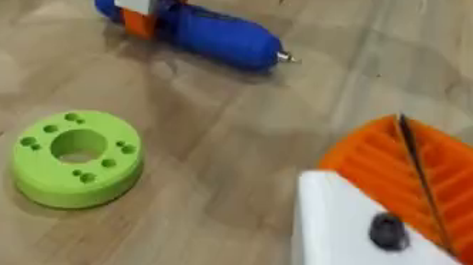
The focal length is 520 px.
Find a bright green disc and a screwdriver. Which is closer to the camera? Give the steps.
Bright green disc: at (77, 150), depth ≈ 38.2 cm
Screwdriver: at (217, 36), depth ≈ 50.3 cm
Depths: 38.2 < 50.3
Closer to the camera: bright green disc
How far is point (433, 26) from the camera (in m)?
0.668
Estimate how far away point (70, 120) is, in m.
0.391
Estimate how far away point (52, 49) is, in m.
0.495
